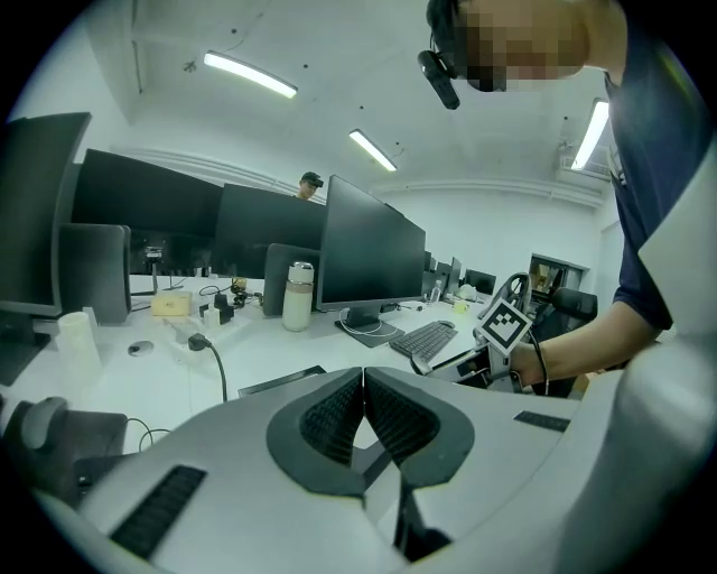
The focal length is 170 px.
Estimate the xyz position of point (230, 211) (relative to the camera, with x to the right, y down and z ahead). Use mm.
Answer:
(-496, -284, 533)

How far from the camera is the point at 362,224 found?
0.439 metres

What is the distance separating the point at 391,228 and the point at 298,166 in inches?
134.78

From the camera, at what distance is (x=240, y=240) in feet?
1.890

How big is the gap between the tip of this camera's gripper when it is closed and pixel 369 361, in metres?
0.341

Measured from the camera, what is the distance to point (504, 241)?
247.8 cm

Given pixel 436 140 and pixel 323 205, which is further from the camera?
pixel 436 140

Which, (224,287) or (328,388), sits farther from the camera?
(224,287)

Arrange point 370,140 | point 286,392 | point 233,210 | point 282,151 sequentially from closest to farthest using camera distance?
point 286,392
point 233,210
point 370,140
point 282,151

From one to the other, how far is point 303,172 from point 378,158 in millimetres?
1504

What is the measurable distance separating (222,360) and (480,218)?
389.3cm

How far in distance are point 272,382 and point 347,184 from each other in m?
0.453

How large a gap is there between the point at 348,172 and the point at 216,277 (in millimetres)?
3991

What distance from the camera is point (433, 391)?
0.218 feet

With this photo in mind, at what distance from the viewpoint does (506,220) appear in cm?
242.7

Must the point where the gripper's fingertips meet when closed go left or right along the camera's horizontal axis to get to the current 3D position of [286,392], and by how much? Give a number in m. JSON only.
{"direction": "left", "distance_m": 0.042}

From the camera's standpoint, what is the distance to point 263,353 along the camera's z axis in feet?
1.160

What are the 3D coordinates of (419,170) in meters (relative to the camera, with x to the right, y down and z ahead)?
(1.453, -2.703, 3.451)

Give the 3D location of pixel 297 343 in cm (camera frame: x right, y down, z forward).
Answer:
(-16.6, 16.2, 43.3)

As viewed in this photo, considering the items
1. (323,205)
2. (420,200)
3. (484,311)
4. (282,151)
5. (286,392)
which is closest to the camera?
(286,392)

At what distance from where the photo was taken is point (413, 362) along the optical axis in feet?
0.945

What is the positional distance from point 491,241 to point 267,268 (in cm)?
357.3

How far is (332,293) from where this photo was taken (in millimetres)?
390

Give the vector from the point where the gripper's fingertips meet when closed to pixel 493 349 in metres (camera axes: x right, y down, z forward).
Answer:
(0.191, 0.042, 0.091)

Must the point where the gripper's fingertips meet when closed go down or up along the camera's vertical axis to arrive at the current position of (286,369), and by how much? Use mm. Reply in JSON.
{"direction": "down", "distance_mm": 129}

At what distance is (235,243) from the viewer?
57.1 centimetres

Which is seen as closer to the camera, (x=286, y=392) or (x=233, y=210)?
(x=286, y=392)
